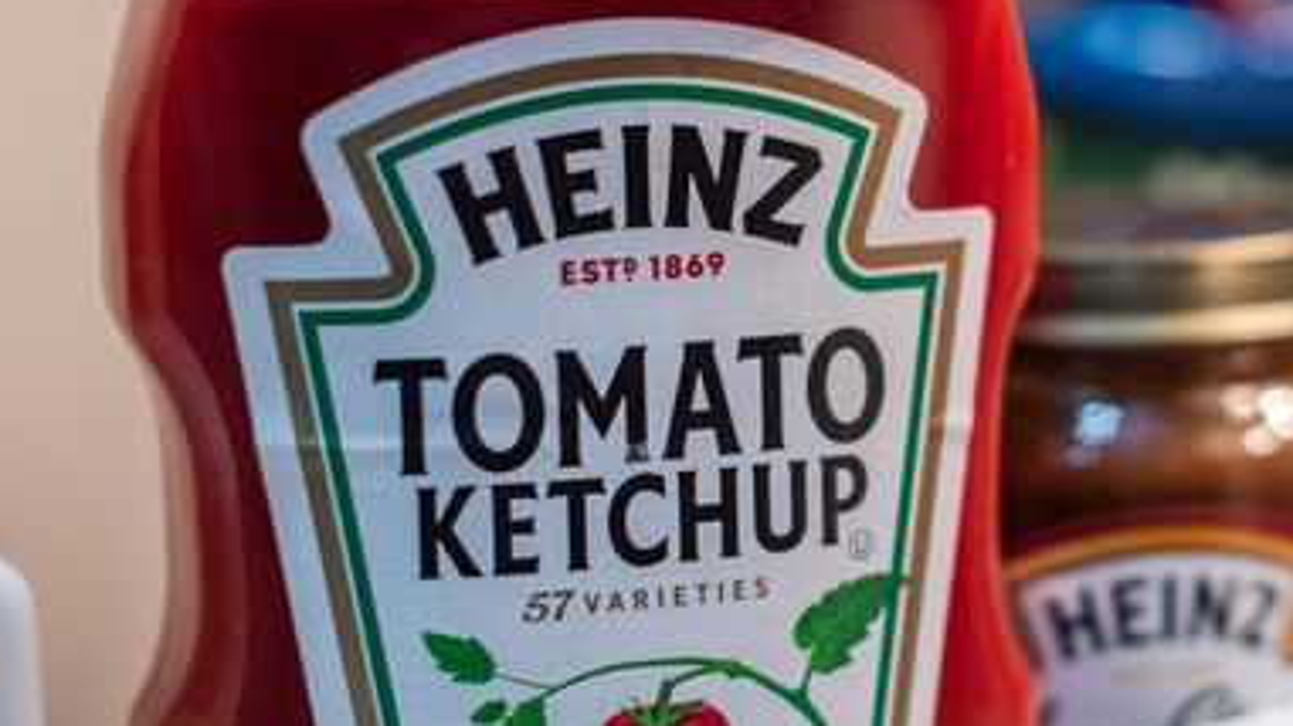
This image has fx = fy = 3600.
What is the distance between the jar lid near (1182, 273) and the glass jar near (1186, 466), measured point to point?
0.035 m
what depth is the jar lid near (1182, 273) at
0.647 m
Depth of the glass jar near (1186, 466) from the viewer?
0.642 m
